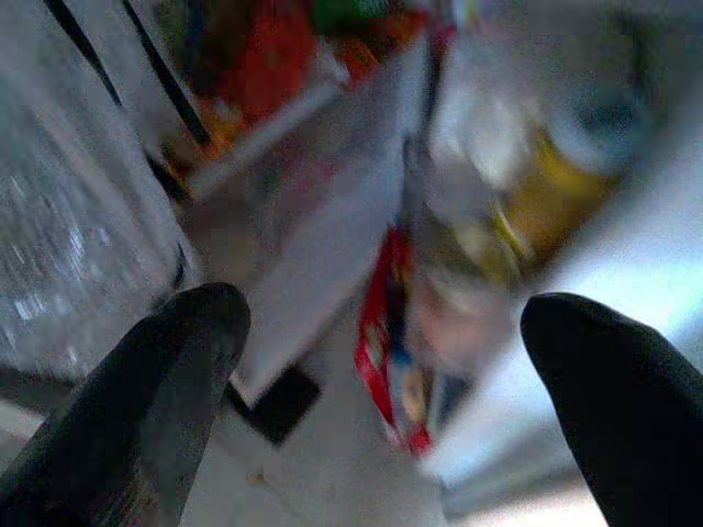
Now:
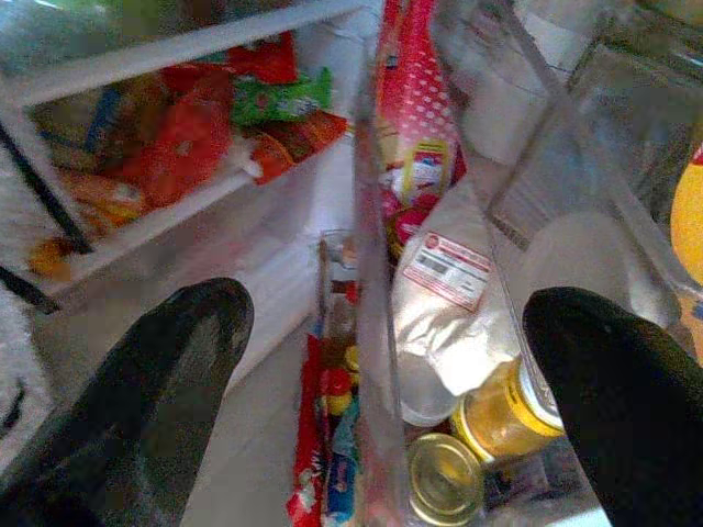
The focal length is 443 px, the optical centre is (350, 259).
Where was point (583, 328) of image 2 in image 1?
on the gripper
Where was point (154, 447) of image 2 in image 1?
on the gripper
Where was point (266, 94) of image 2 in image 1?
out of view
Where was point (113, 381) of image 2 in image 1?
on the gripper
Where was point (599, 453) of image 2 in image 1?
on the gripper
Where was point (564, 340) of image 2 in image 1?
on the gripper
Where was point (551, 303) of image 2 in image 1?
on the gripper
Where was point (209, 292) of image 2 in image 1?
on the gripper
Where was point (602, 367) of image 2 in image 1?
on the gripper
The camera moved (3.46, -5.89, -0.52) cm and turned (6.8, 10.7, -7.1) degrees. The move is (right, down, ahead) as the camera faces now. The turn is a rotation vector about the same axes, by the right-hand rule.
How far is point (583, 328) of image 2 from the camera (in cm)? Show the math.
Same point in image 1: it moves with the camera, so can't triangulate
Depth: about 8.1 cm
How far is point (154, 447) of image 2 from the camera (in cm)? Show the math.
Same point in image 1: it moves with the camera, so can't triangulate
Depth: about 6.1 cm
